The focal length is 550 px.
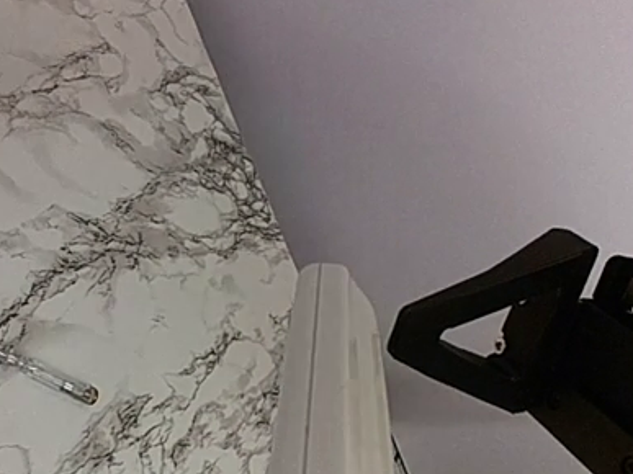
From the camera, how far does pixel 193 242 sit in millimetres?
519

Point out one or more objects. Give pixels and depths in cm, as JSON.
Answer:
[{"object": "remote control", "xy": [326, 438], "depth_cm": 8.6}, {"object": "rod", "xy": [15, 360], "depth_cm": 31.3}]

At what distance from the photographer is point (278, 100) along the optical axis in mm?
688

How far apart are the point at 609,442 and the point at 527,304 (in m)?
0.054

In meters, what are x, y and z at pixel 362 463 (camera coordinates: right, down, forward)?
(0.007, 0.037, 0.085)

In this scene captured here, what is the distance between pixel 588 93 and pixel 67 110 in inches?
20.59

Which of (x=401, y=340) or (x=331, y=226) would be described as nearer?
(x=401, y=340)

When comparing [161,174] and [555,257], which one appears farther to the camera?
[161,174]

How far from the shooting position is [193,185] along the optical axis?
1.805 feet

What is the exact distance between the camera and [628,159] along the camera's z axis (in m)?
0.545

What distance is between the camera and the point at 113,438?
1.188 feet

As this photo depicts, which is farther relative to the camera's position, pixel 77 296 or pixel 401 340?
pixel 77 296

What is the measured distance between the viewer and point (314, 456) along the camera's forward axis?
0.082m

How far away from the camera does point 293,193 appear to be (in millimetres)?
706

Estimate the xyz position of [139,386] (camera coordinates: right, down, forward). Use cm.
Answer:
(-13.7, 11.4, 40.1)

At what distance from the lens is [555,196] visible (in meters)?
0.586

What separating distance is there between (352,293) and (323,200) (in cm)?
56.3

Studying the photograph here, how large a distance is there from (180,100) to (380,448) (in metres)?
0.539
